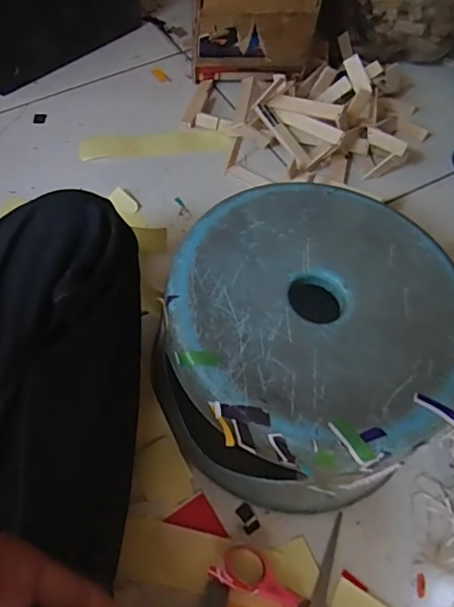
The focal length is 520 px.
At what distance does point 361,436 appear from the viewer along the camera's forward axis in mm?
361

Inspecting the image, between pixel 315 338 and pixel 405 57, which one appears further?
pixel 405 57

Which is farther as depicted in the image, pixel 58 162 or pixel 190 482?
pixel 58 162

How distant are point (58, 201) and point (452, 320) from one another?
1.050 feet

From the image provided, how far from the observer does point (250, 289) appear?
409 mm

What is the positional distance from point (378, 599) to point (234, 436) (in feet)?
0.664

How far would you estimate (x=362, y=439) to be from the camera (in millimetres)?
361

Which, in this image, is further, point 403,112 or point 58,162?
point 403,112

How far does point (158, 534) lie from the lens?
0.467 m

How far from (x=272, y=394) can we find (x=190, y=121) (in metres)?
0.459

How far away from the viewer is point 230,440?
38.2cm

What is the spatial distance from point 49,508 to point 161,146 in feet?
1.532

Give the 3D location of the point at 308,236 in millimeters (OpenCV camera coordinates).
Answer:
(65, -57, 437)

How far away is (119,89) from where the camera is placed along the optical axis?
736 mm

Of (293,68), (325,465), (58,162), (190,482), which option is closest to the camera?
(325,465)

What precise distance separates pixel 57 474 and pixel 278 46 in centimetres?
60.1

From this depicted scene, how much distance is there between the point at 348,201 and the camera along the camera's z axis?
17.77 inches

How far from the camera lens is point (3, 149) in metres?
0.658

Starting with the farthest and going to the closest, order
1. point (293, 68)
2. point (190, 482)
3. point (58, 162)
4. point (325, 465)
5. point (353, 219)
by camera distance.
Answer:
point (293, 68) > point (58, 162) > point (190, 482) > point (353, 219) > point (325, 465)

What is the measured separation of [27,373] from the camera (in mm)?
364

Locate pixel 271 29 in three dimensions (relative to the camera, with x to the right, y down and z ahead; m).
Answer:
(0.060, -0.367, 0.666)

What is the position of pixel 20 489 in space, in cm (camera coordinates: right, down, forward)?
(-14.3, 12.6, 35.7)

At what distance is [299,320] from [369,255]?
0.084 m
